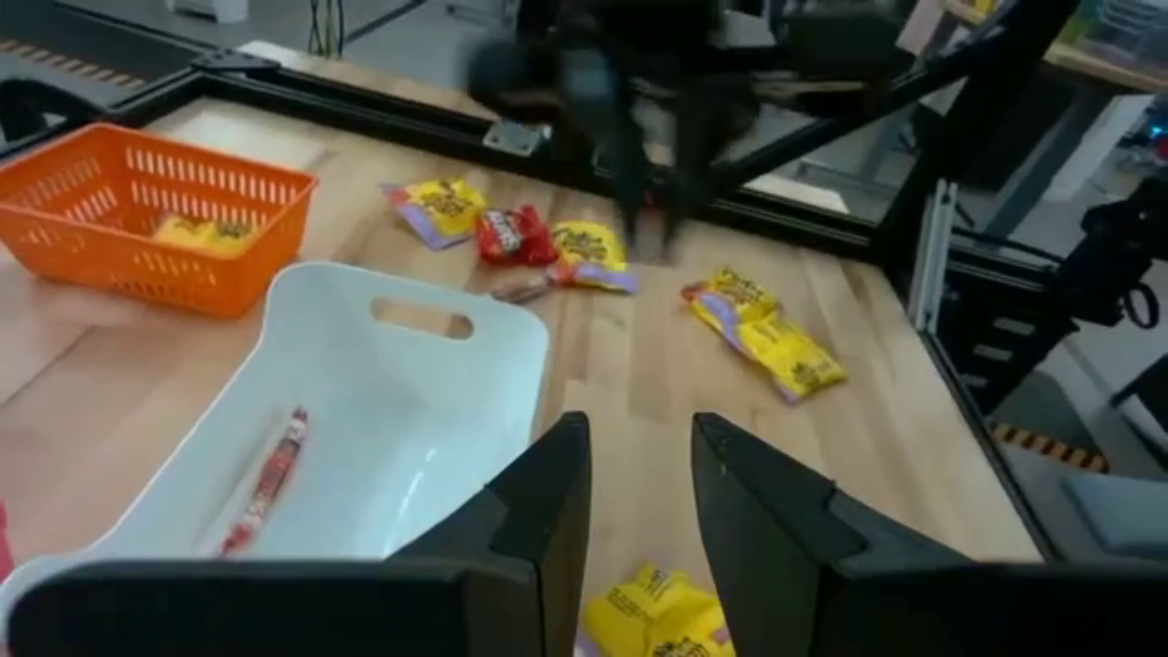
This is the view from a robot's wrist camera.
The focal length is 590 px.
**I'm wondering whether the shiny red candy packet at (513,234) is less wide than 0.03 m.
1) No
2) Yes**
1

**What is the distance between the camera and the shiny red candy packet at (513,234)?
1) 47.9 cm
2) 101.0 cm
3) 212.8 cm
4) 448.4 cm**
1

